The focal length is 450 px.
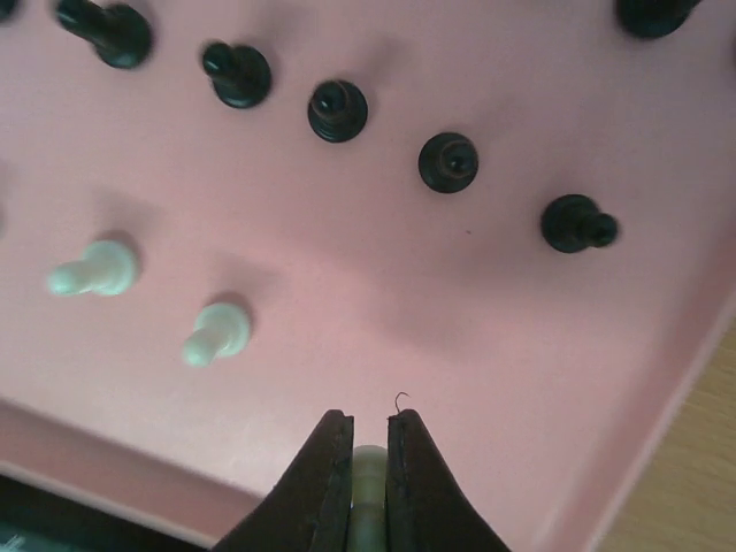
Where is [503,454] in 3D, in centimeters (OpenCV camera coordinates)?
(4.1, 5.5, 13.8)

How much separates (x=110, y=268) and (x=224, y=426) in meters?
0.058

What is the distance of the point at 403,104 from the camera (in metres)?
0.119

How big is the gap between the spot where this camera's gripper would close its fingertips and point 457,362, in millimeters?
46

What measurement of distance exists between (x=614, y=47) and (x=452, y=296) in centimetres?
7.7

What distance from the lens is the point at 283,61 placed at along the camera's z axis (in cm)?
11.8

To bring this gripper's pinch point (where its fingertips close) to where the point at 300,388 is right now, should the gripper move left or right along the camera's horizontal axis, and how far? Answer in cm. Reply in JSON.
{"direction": "left", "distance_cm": 2.2}

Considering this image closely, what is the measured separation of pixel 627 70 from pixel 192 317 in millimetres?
137

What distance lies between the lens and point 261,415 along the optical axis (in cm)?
13.8

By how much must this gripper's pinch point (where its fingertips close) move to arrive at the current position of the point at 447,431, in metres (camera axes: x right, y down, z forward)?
(0.023, 0.014, 0.042)

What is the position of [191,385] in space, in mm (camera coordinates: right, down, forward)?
(-54, 34, 137)

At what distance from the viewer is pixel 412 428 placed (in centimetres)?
7.9

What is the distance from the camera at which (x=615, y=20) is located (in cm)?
11.3

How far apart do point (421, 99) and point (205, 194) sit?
0.065 meters

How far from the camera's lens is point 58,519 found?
0.449 ft

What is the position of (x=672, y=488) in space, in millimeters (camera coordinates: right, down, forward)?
(96, 67, 141)

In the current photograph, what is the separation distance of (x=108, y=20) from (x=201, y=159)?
3.7 cm

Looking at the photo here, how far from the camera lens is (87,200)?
128 mm

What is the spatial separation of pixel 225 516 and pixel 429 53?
14.8 centimetres

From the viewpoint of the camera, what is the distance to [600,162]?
0.120m

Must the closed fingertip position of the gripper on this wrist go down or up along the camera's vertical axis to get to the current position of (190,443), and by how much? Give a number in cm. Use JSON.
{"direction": "down", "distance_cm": 1.9}

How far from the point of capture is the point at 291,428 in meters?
0.139
